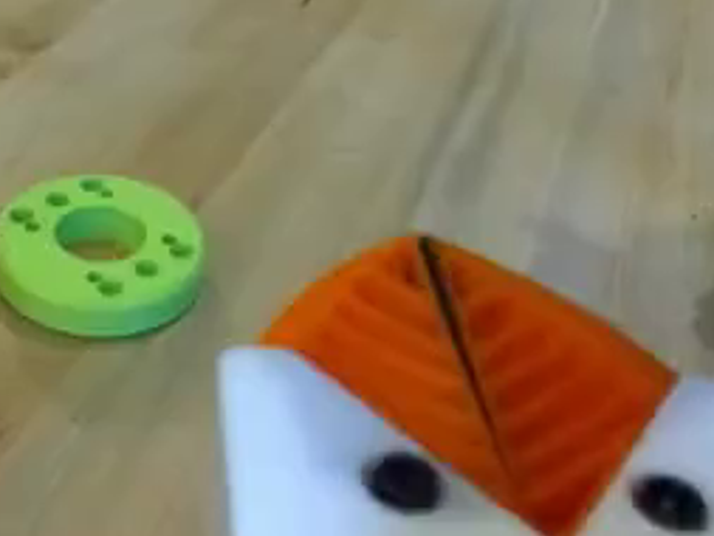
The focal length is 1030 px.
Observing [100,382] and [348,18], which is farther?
[348,18]

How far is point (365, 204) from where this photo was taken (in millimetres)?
499

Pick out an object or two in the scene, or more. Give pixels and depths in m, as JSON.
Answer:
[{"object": "table", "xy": [407, 57], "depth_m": 0.626}, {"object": "green disc", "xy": [100, 255], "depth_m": 0.422}]

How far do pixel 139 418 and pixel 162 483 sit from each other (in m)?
0.030

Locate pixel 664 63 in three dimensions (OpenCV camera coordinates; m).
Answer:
(0.188, -0.128, 0.683)

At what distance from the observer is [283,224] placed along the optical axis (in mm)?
474

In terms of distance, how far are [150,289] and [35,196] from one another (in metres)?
0.075

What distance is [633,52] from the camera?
0.686 m

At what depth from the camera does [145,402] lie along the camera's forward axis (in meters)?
0.372

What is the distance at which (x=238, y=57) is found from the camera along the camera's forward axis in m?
0.588

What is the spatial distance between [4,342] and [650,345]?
267mm

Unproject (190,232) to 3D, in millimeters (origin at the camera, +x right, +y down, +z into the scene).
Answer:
(-69, -15, 423)

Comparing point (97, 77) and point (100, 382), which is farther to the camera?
point (97, 77)

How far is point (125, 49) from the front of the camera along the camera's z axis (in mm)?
573

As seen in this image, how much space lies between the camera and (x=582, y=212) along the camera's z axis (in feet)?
1.743

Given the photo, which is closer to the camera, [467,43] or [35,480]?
[35,480]

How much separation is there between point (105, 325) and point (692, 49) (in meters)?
0.474

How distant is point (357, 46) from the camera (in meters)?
0.627
